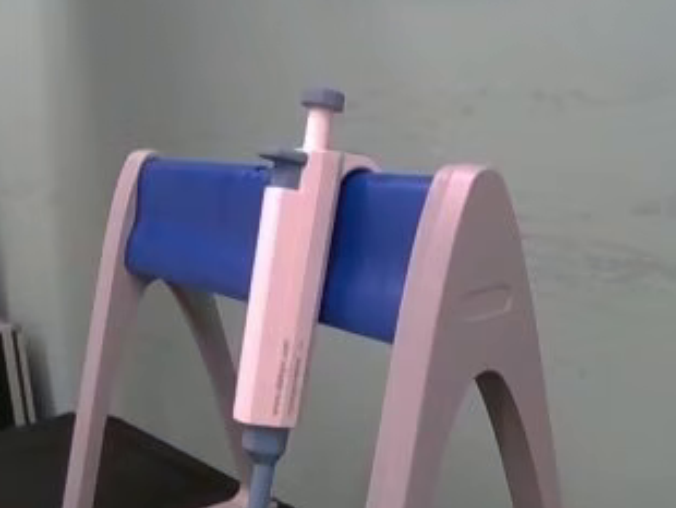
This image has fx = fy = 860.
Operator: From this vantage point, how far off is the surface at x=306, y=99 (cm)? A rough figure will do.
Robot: 37
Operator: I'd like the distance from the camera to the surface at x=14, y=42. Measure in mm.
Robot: 1546
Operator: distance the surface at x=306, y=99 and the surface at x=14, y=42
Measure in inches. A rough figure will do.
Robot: 52
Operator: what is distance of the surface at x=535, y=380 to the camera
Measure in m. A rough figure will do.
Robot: 0.36
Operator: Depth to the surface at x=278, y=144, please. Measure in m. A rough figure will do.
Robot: 1.03
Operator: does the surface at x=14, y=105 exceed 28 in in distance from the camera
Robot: Yep
